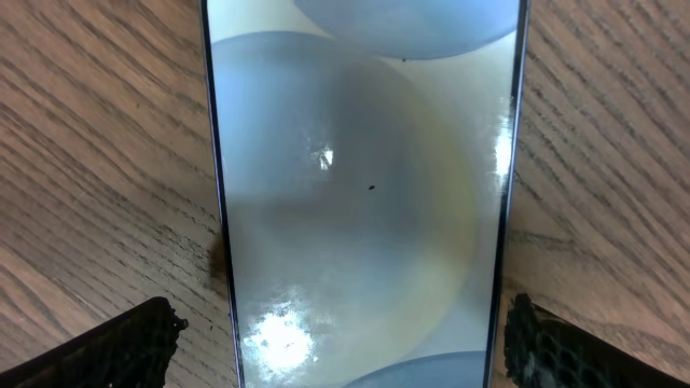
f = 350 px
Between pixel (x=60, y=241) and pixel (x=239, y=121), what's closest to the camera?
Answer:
pixel (x=239, y=121)
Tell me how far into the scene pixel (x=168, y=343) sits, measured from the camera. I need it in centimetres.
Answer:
9.3
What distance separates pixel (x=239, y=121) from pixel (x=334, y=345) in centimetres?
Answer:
6.8
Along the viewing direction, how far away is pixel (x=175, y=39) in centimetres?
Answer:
9.4
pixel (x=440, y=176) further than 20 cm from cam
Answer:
No.
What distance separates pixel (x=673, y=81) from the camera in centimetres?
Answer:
8.9
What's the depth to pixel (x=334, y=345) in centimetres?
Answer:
10.2
